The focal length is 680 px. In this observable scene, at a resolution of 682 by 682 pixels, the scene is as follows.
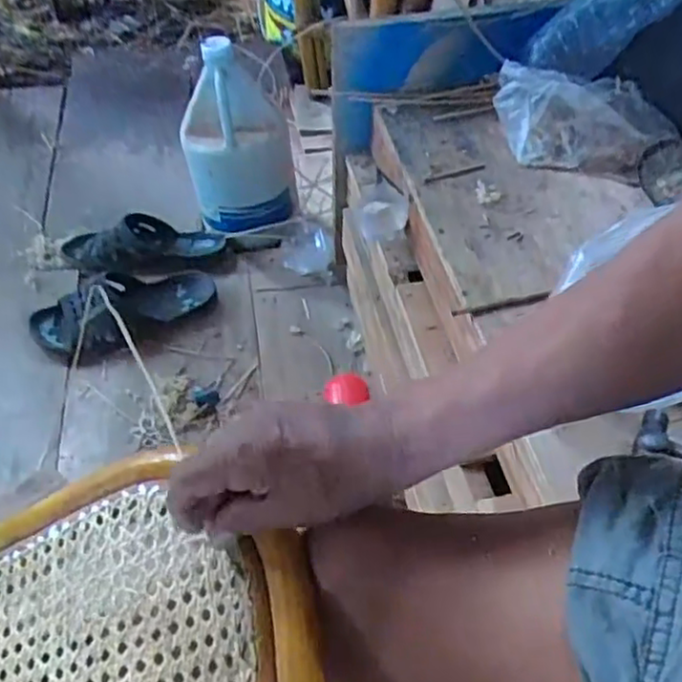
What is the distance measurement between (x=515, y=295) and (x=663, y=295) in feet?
0.85

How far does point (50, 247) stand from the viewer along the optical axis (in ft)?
3.39

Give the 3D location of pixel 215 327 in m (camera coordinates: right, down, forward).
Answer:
(-0.171, -0.019, 0.923)

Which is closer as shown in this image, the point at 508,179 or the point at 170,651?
the point at 170,651

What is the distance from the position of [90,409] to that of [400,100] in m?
0.53

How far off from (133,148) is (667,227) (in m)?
1.12

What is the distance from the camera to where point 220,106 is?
0.91m

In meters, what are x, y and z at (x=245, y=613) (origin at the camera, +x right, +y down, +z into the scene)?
(-0.051, 0.145, 0.361)

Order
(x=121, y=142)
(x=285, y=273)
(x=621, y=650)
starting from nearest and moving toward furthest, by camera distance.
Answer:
(x=621, y=650)
(x=285, y=273)
(x=121, y=142)

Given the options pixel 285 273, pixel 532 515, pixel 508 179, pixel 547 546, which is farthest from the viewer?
pixel 285 273

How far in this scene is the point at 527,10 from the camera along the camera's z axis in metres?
0.71

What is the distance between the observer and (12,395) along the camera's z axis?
85.3 cm

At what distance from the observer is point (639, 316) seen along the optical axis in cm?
31.5

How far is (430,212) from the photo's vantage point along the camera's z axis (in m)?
0.63

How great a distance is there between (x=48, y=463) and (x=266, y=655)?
53.2 centimetres

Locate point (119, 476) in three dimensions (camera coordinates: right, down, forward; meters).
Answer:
(-0.150, 0.092, 0.460)

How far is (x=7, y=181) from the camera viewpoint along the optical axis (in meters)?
1.16

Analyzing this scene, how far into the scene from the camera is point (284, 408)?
1.169ft

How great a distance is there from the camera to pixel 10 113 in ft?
4.27

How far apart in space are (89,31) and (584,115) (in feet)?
5.07

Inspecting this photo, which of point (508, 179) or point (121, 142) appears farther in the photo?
point (121, 142)

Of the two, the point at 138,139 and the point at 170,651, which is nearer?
the point at 170,651

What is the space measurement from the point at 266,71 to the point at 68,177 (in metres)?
0.44
